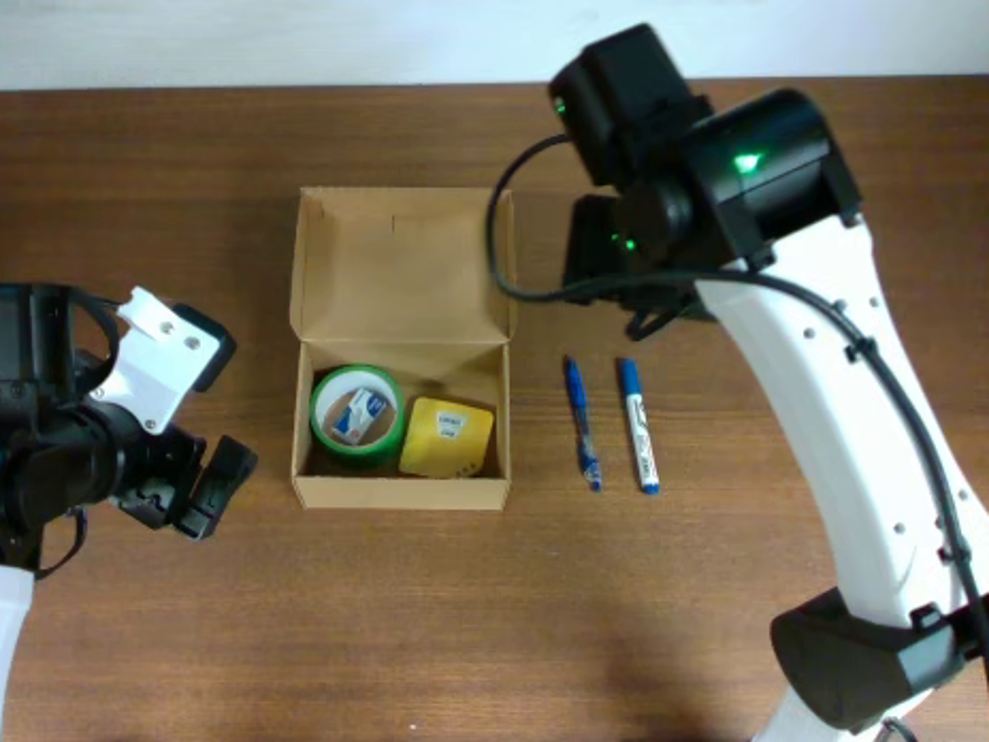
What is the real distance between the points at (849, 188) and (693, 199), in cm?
6.9
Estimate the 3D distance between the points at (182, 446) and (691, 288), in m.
0.33
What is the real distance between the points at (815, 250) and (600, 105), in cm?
14.3
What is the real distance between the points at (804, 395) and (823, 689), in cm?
16.2
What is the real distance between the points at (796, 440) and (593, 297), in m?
0.18
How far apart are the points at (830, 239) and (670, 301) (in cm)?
17.8
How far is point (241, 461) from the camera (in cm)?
60.7
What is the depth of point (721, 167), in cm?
42.2
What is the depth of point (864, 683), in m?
0.45
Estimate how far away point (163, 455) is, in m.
0.59
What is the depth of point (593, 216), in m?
0.61
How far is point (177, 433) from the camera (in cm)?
58.9
